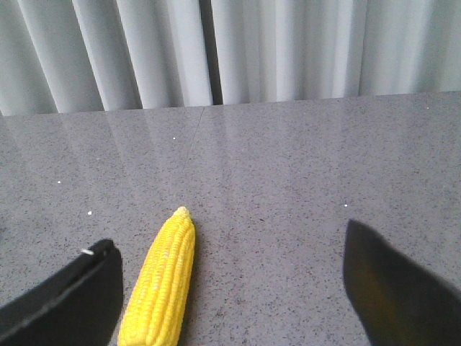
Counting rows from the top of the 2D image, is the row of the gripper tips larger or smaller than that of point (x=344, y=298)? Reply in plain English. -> The row number is smaller for the gripper tips.
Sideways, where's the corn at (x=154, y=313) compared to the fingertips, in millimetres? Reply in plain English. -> Measured left/right from the fingertips, the corn sits 63 millimeters to the left.
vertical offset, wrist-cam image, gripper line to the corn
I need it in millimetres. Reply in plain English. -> From the hand camera's perspective, the corn is offset from the gripper centerline by 142 millimeters down.
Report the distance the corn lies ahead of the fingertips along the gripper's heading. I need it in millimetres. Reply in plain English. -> To be level with the corn, the gripper must still advance 128 millimeters.
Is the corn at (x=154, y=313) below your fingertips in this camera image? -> Yes.
